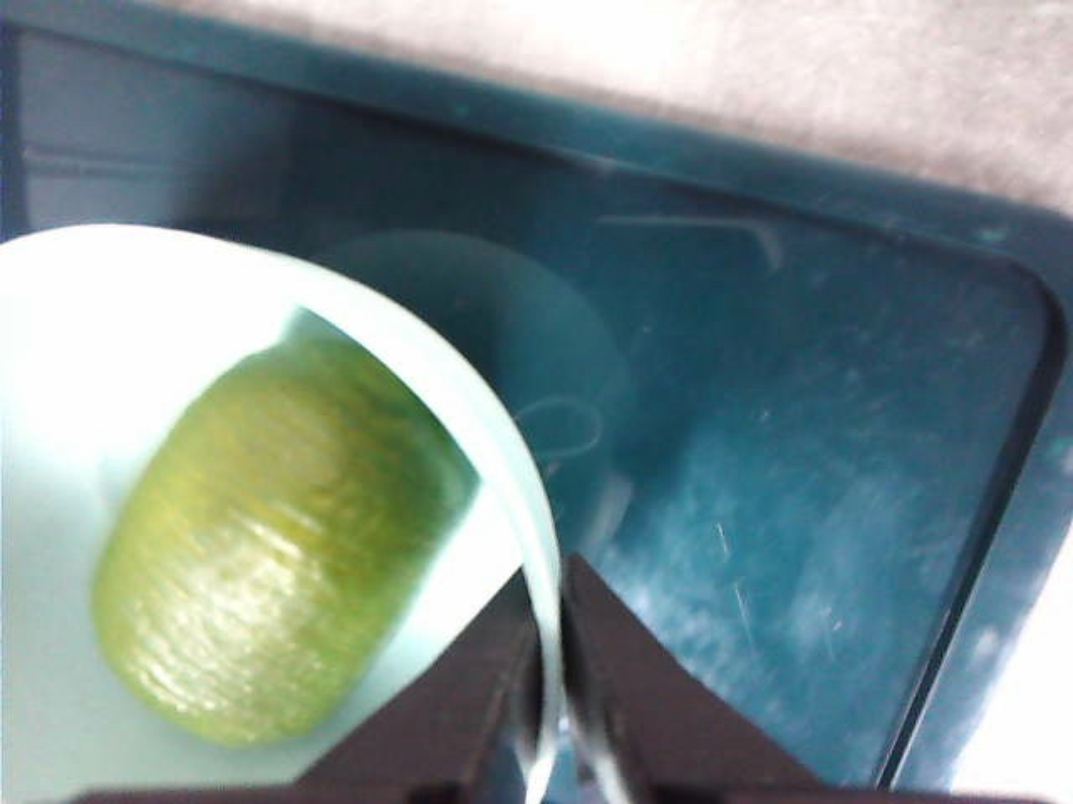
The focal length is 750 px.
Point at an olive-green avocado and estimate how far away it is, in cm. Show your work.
Pixel: (277, 545)
Edge pixels: (151, 459), (397, 622)
Size in pixels = √((397 - 151)² + (622 - 459)²) = 295 px
True size ≈ 5.0 cm
Distance from the camera = focal length × true size / size in pixels = 750 × 5.0 / 295 = 12.7 cm
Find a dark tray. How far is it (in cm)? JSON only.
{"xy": [805, 419], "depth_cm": 14.9}
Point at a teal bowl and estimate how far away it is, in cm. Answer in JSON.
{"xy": [99, 337], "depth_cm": 13.1}
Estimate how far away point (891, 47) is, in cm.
13.7
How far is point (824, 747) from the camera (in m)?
0.162
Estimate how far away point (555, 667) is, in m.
0.102
